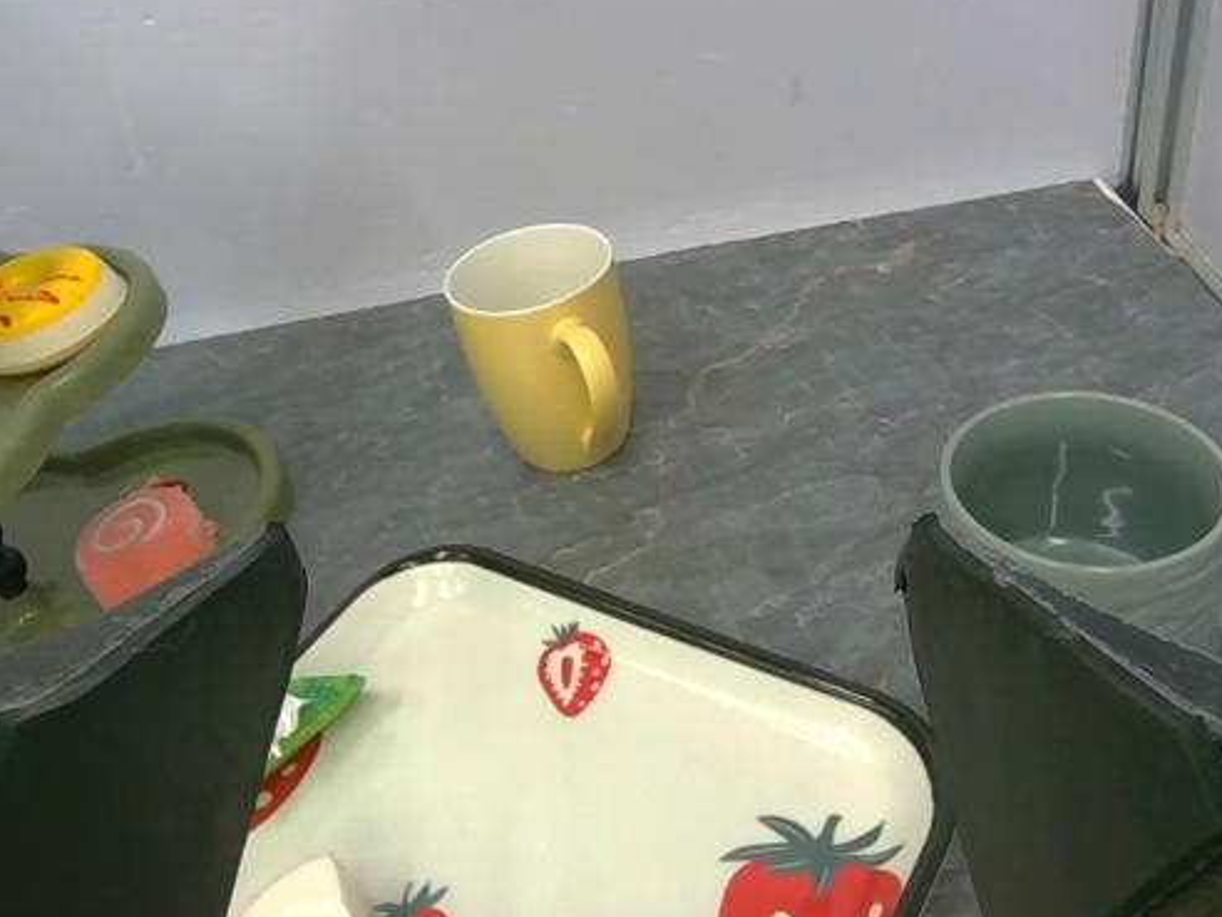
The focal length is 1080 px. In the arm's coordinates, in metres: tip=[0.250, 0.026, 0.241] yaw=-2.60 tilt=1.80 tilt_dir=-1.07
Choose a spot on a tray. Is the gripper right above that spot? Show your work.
Tray: pixel (532, 816)
Where the gripper would land: below the image
Gap right in the image ~ -0.072 m
Gap up in the image ~ 0.112 m
Image right, in the arm's axes = (cos(yaw), sin(yaw)) = (cos(-2.60), sin(-2.60)) = (-0.857, -0.516)
Image up, in the arm's axes = (-sin(yaw), cos(yaw)) = (0.516, -0.857)
Move = gap right * image right + gap up * image up = -0.072 * (-0.857, -0.516) + 0.112 * (0.516, -0.857) = (0.119, -0.059) m
New position = tip + move = (0.250, 0.026) + (0.119, -0.059) = (0.369, -0.033) m
Distance to move = sqrt(0.119**2 + (-0.059)**2) = 0.133 m
Lined up (within 0.02 m)? 0.133 >= 0.02, so no
